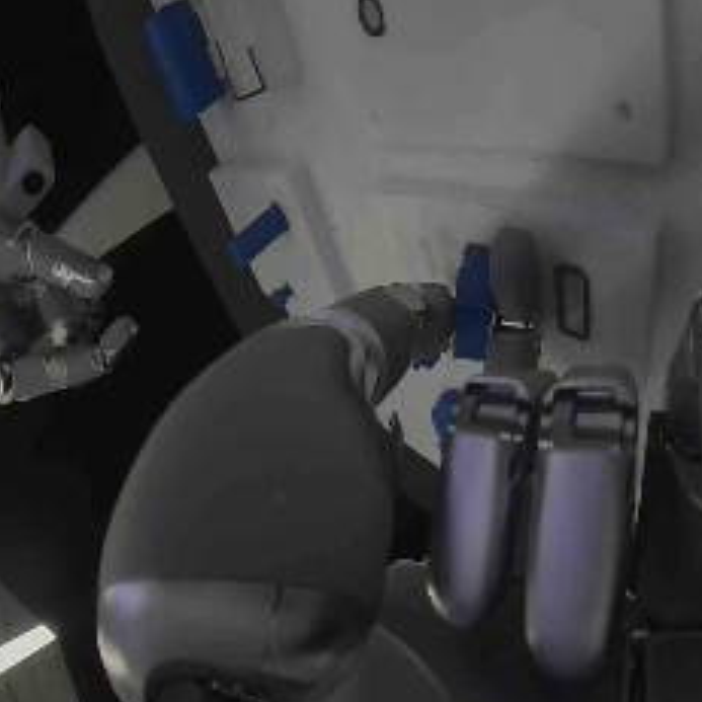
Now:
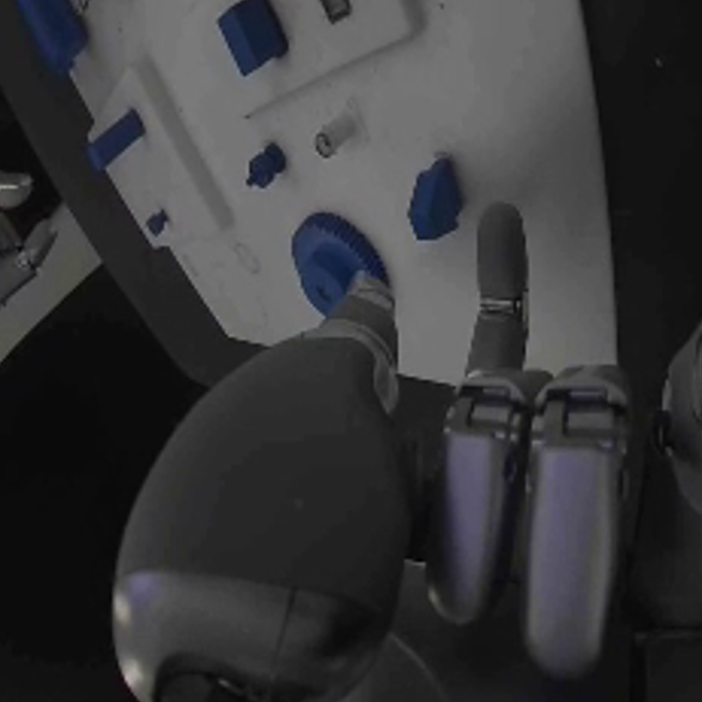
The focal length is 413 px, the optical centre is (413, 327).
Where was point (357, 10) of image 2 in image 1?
[595, 345]
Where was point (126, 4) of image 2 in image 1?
[286, 106]
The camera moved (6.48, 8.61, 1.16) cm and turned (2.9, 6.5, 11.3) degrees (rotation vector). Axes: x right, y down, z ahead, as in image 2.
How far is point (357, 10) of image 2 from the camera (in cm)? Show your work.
Same point in image 1: (595, 345)
Lens distortion: too large to triangulate
Depth ≈ 12.3 cm
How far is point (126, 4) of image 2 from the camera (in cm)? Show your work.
Same point in image 1: (286, 106)
Lens distortion: too large to triangulate
Depth ≈ 18.1 cm
